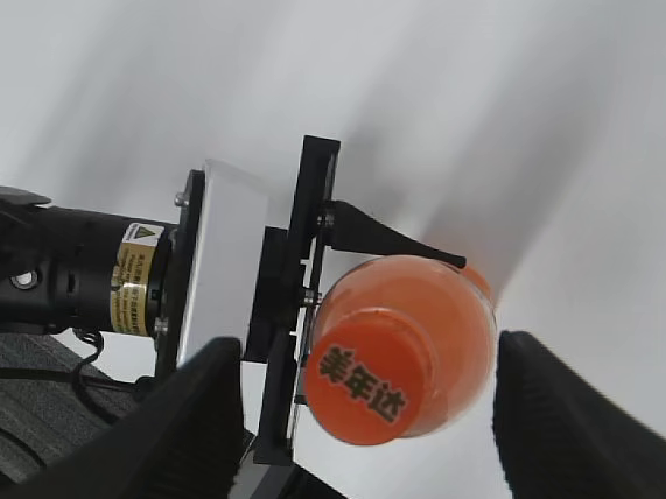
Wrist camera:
### To back the gripper away from the label along the image's horizontal axis, should it move left or right?
A: left
B: right
B

### From the camera's view, does the label sit to the right or to the left of the bottle?
A: left
B: right
A

### depth check: moving the orange cap seen at (366, 381) to the label, does it go closer to the camera or farther from it?
A: closer
B: farther
B

### If the orange cap seen at (366, 381) stays put, which way does the label go to reach it, right or left?
A: right
B: left
A

### Is the bottle farther from the camera or closer to it than the label?
A: farther
B: closer
B

